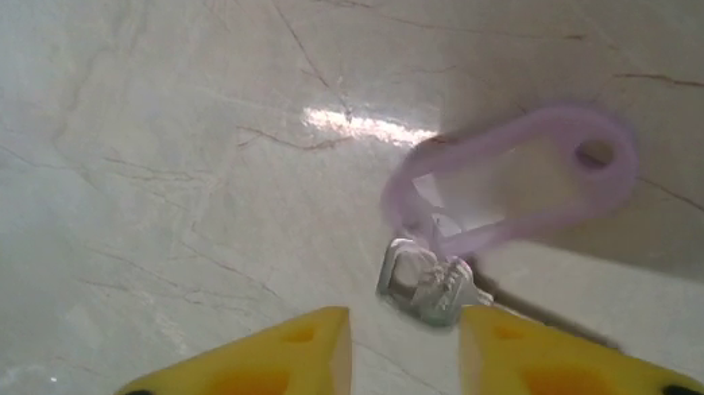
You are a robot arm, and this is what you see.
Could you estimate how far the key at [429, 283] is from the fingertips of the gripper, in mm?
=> 27 mm.
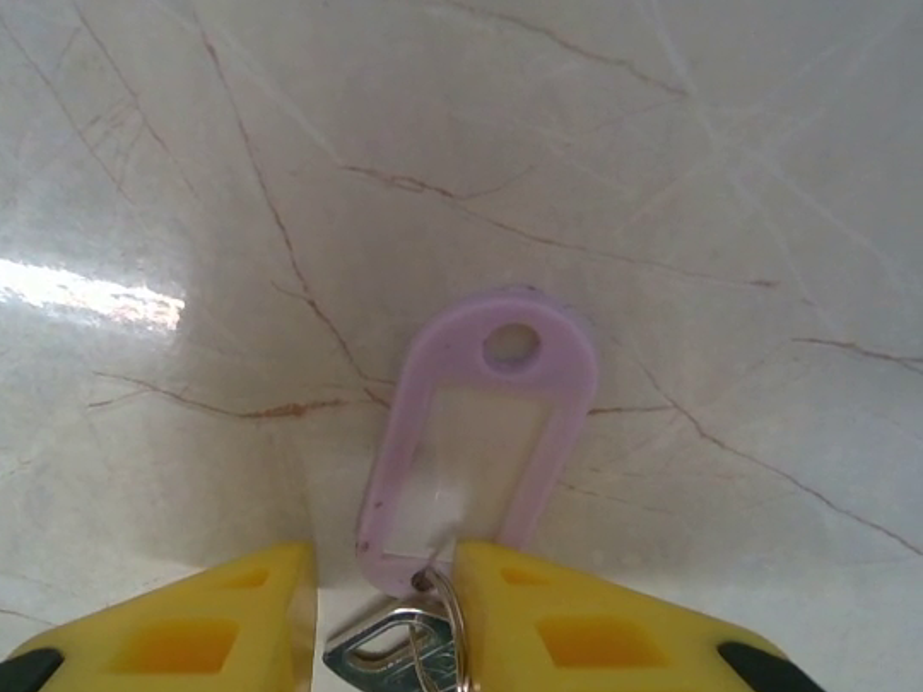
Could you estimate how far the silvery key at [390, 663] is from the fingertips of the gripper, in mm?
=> 20 mm.
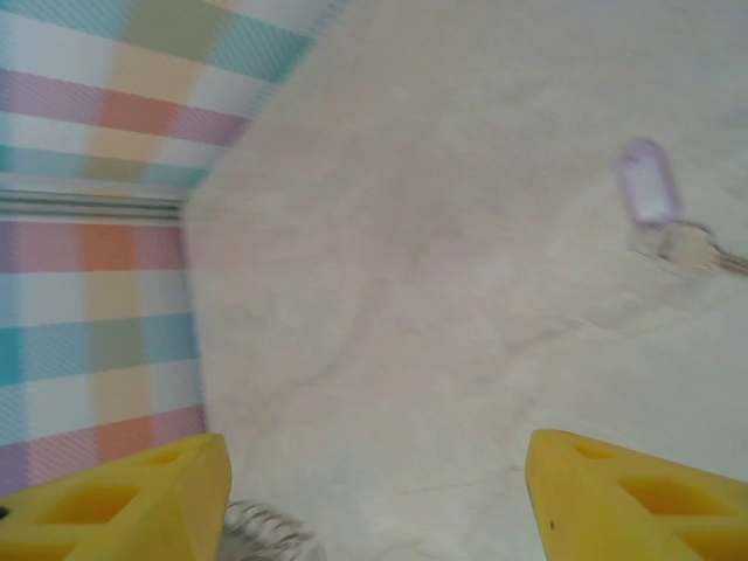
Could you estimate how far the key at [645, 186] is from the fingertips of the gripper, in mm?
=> 221 mm.
